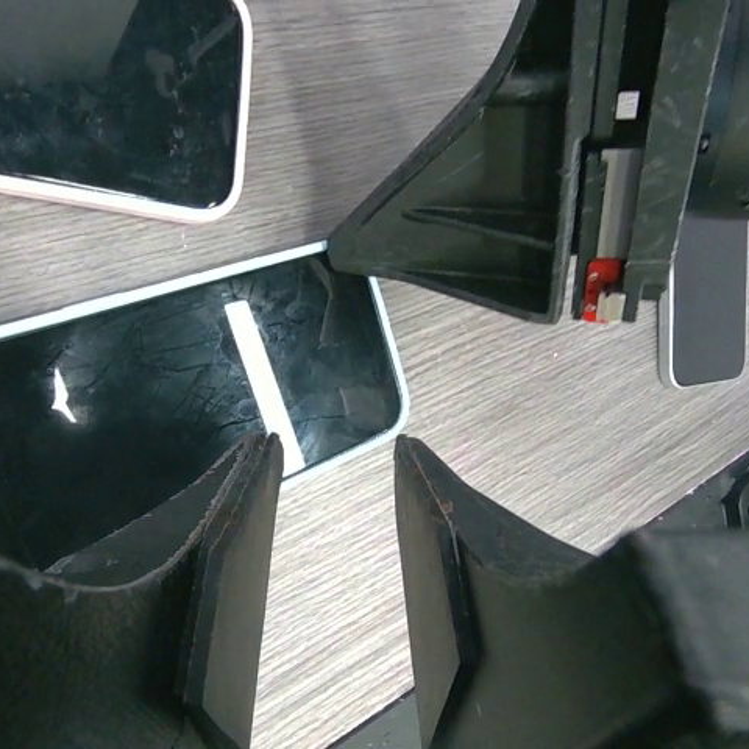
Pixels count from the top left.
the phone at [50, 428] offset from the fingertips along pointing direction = 17 mm.
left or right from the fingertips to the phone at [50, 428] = Left.
